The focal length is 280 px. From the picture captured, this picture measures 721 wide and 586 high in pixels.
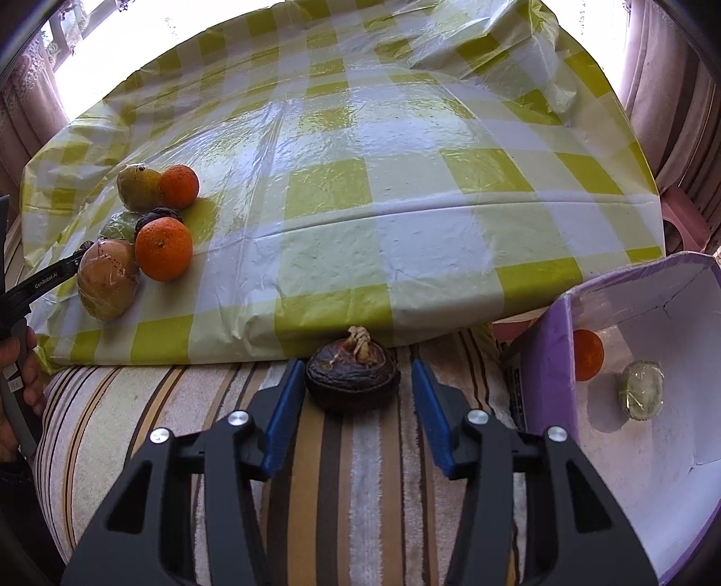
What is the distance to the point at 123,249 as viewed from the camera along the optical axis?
0.147 meters

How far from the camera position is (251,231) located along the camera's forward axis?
167mm

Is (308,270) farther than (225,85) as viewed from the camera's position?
No

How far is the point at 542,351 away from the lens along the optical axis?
0.389ft

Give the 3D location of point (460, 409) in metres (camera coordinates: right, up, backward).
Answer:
(0.034, -0.038, -0.084)

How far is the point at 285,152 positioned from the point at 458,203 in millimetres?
151

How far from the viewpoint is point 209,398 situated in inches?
4.62

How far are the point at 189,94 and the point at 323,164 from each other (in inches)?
18.82

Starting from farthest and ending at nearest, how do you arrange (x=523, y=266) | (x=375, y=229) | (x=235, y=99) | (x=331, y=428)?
(x=235, y=99), (x=375, y=229), (x=523, y=266), (x=331, y=428)

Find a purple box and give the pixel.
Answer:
[548,361]

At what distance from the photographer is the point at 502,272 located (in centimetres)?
13.0

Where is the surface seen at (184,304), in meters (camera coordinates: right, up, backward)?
(-0.109, -0.005, -0.148)

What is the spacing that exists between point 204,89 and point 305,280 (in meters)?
0.539

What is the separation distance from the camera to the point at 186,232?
0.151 meters

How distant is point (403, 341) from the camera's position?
136 millimetres

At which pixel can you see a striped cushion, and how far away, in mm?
[316,451], 100 mm

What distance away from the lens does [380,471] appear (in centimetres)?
9.5

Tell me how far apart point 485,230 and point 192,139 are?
37.7cm

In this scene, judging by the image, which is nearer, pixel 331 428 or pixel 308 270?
pixel 331 428
